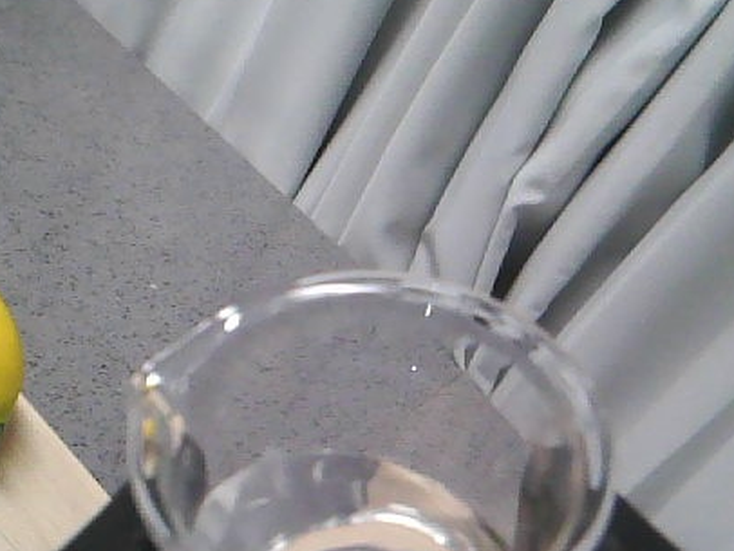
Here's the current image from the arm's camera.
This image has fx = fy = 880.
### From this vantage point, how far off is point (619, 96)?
55.0 cm

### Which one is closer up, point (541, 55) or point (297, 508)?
point (297, 508)

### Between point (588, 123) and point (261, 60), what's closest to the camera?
point (588, 123)

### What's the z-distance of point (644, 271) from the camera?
57.3 cm

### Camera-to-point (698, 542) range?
61.5 cm

